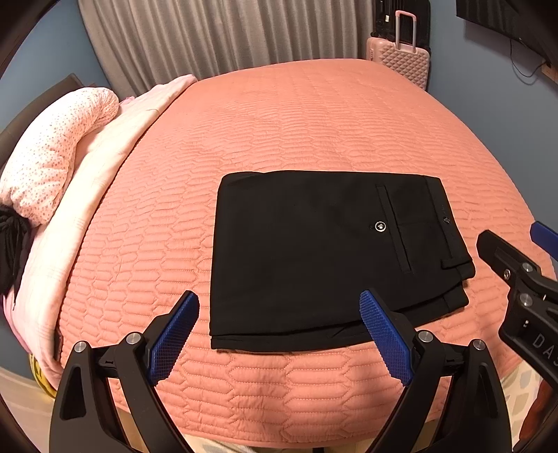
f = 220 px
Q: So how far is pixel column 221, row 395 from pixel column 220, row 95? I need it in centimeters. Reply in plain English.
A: 96.0 centimetres or so.
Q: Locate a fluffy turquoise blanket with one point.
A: I don't see any fluffy turquoise blanket in this image.
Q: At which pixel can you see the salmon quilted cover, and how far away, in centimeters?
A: column 314, row 122, 50.4 centimetres
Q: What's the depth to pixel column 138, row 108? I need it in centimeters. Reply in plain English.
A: Pixel column 138, row 108 sits about 79.1 centimetres away.
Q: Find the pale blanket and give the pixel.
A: column 104, row 149
